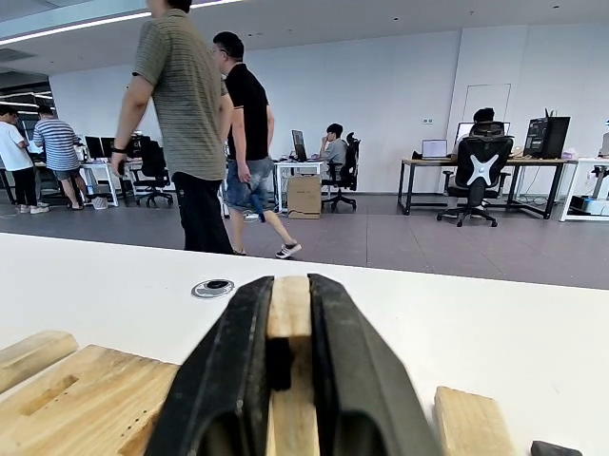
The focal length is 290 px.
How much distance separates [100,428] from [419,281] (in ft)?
1.07

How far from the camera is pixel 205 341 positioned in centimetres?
6.5

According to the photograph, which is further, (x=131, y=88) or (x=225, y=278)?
(x=131, y=88)

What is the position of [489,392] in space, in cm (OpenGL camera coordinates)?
(13.6, -9.9, -20.6)

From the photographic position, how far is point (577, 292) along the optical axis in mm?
316

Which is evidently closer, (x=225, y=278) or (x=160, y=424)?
(x=160, y=424)

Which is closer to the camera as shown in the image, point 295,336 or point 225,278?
point 295,336

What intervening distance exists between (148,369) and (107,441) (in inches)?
2.08

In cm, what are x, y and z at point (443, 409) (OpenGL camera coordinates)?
(8.6, -9.3, -17.2)

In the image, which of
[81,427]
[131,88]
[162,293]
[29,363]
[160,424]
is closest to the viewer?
[160,424]

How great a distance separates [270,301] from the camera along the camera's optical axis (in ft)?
0.27

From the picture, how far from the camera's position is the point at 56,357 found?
0.24 m

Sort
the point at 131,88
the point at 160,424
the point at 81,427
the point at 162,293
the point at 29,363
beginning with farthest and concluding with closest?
the point at 131,88 → the point at 162,293 → the point at 29,363 → the point at 81,427 → the point at 160,424

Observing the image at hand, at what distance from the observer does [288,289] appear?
8.7cm

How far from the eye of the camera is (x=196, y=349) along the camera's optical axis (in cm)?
6.3

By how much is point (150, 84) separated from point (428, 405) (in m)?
1.25

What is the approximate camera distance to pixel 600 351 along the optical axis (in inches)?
9.32

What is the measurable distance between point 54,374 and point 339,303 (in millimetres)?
229

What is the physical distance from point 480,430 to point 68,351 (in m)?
0.32

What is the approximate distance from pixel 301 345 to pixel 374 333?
18 millimetres

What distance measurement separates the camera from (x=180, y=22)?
1028mm

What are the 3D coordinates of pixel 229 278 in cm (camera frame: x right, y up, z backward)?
(-9.1, -3.3, -38.1)

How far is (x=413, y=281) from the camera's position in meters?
0.35
